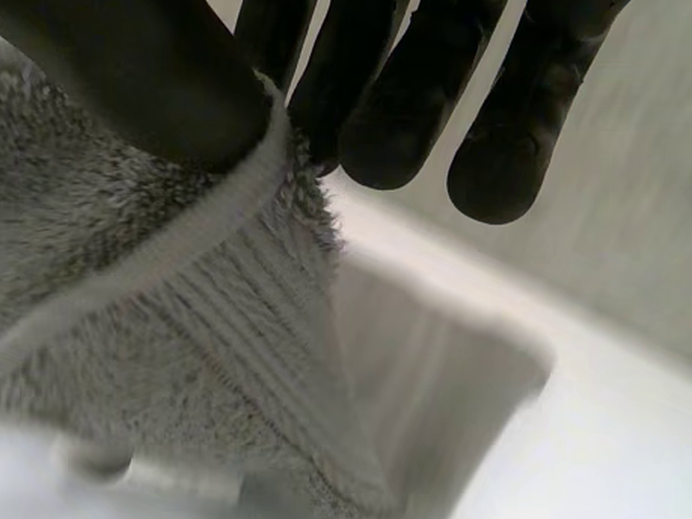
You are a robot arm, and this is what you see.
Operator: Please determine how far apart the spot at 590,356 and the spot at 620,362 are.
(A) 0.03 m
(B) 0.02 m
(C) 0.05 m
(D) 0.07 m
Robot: (A)
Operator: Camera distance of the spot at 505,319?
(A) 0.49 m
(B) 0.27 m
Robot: (A)
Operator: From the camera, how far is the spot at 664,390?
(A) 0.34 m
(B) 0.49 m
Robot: (B)
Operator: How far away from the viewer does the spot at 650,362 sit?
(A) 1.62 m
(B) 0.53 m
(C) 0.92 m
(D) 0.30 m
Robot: (B)
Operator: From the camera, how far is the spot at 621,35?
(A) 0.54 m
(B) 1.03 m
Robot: (A)
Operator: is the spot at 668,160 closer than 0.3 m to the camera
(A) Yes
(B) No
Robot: (B)
